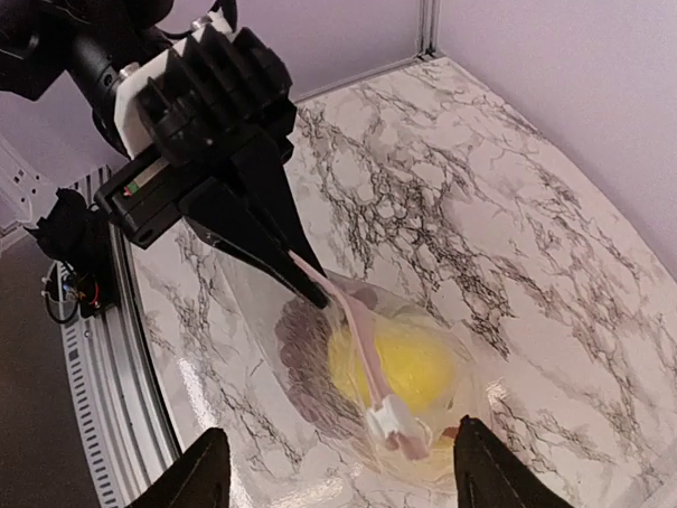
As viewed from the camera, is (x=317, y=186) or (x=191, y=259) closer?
(x=191, y=259)

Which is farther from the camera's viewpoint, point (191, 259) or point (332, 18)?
point (332, 18)

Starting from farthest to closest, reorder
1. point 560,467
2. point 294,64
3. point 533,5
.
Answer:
1. point 294,64
2. point 533,5
3. point 560,467

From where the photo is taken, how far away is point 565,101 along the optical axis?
0.533 meters

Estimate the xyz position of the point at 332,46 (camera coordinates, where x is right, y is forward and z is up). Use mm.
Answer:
(-10, 681, 405)

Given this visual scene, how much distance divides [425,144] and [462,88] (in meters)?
0.185

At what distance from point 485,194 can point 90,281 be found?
0.602 meters

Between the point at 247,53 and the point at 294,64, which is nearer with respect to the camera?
the point at 247,53

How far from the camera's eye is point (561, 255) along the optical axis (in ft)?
1.558

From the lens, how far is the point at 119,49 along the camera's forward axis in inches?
5.79

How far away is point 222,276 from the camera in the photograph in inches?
19.73

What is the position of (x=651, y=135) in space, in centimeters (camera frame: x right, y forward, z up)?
(44.9, 40.8, 16.8)

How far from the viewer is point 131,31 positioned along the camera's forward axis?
14.1cm

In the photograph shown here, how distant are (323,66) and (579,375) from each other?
27.12 inches

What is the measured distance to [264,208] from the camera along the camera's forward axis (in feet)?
0.530

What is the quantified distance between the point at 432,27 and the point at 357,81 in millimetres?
225

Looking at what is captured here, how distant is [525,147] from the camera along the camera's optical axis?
1.908 feet

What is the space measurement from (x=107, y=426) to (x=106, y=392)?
0.047 metres

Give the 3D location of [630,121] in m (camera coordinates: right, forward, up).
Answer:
(0.431, 0.432, 0.194)

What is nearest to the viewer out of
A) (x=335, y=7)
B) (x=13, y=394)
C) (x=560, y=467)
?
(x=560, y=467)

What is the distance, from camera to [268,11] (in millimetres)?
568

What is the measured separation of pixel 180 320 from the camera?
0.472 m

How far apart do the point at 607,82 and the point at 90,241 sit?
0.804 metres
